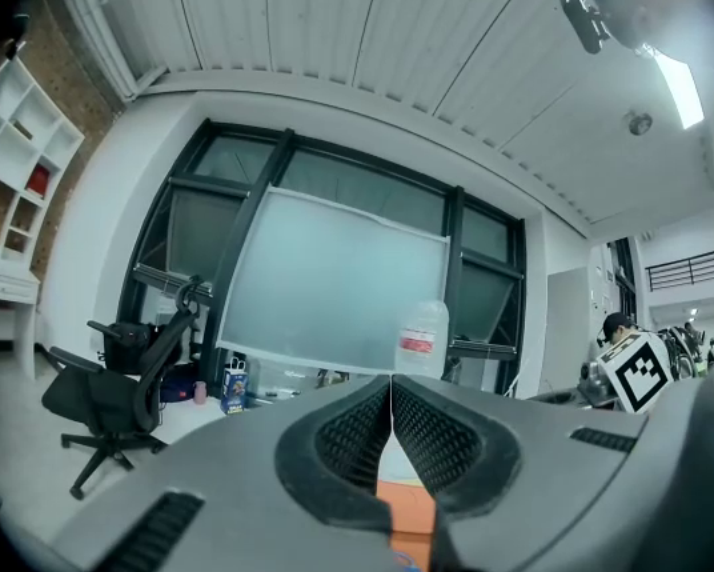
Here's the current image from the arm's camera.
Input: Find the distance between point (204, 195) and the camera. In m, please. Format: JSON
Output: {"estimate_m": 1.40}
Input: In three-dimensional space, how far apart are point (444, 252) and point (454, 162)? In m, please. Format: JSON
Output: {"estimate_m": 0.81}
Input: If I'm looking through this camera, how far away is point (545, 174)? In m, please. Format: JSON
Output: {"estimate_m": 1.36}
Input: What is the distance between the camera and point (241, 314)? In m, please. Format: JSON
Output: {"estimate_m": 1.36}
